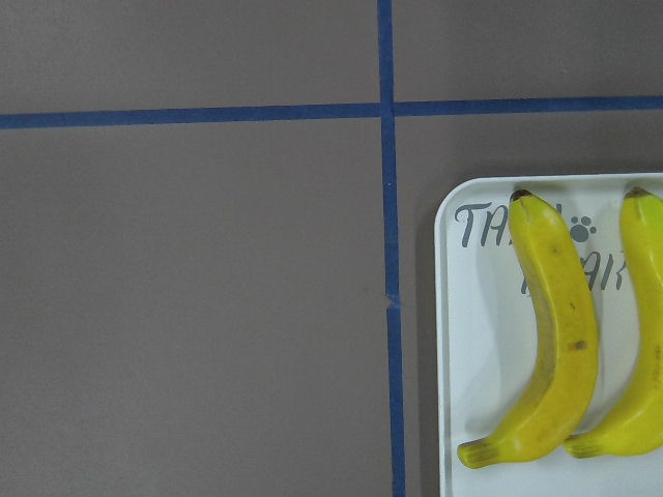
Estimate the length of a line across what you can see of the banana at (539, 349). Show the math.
Actual size ≈ 16.1 cm
Edge pixels: (516, 461), (566, 227)
Size in the image = √((566 - 516)² + (461 - 227)²) = 239 px
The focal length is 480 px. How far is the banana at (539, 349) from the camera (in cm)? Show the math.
Distance from the camera = focal length · actual size / size in the image = 480 · 16.1 / 239 = 32.3 cm
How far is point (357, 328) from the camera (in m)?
0.347
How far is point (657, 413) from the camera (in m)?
0.326
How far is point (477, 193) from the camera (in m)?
0.341
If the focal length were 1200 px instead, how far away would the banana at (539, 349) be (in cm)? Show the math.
Distance from the camera = focal length · actual size / size in the image = 1200 · 16.1 / 239 = 80.8 cm
